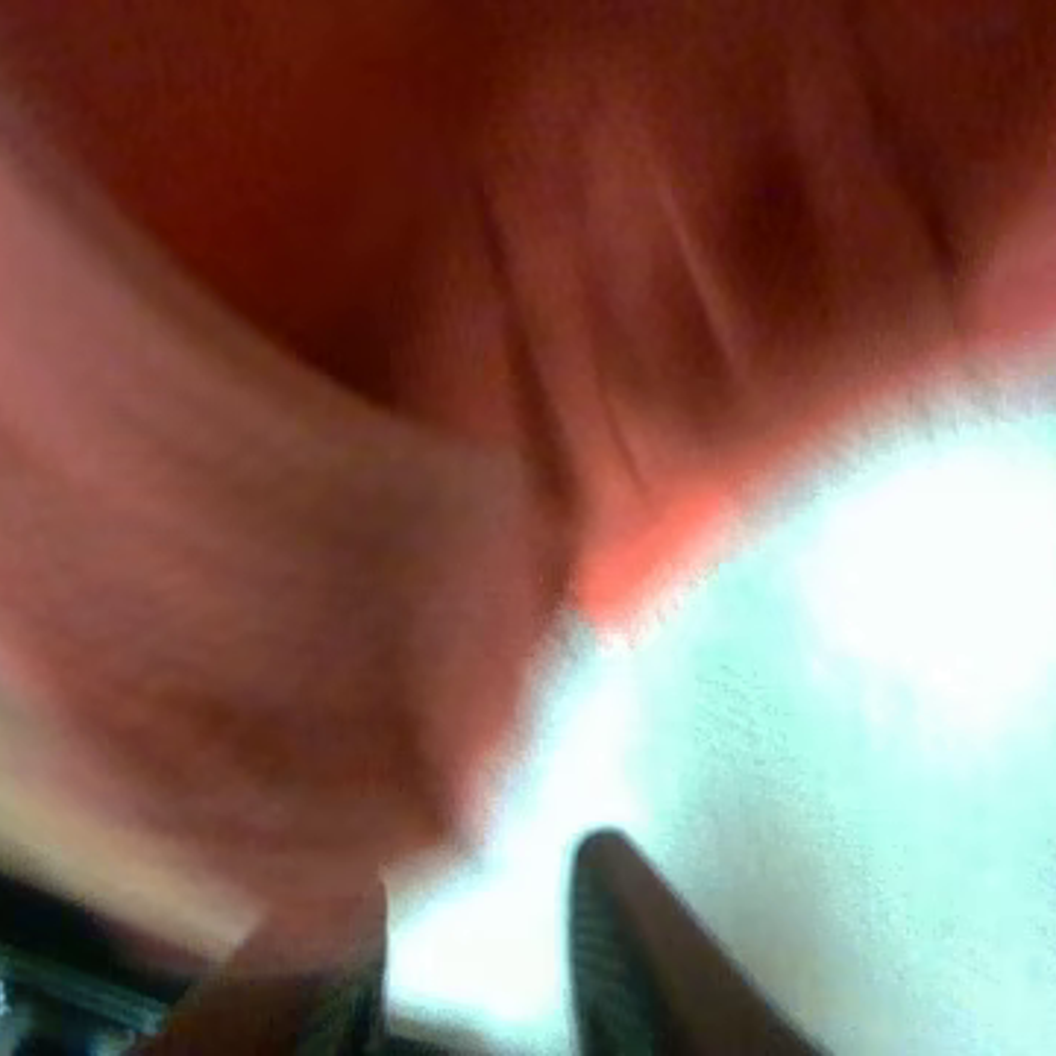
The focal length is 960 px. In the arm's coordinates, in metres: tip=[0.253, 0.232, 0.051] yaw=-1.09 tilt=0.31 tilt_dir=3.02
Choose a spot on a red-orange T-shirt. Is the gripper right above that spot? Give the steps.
Red-orange T-shirt: at (423, 382)
Spot straight below the gripper: (552, 502)
Gap right in the picture ≈ -0.019 m
Gap up in the picture ≈ 0.018 m
Picture right, in the arm's axes = (cos(yaw), sin(yaw)) = (cos(-1.09), sin(-1.09)) = (0.462, -0.887)
Picture up, in the arm's axes = (-sin(yaw), cos(yaw)) = (0.887, 0.462)
Move = gap right × picture right + gap up × picture up = -0.019 × (0.462, -0.887) + 0.018 × (0.887, 0.462) = (0.007, 0.025) m
Goal = tip + move = (0.253, 0.232) + (0.007, 0.025) = (0.260, 0.257) m
Distance to move = √(0.007² + 0.025²) = 0.026 m
Lined up (within 0.02 m)? 0.026 ≥ 0.02, so no
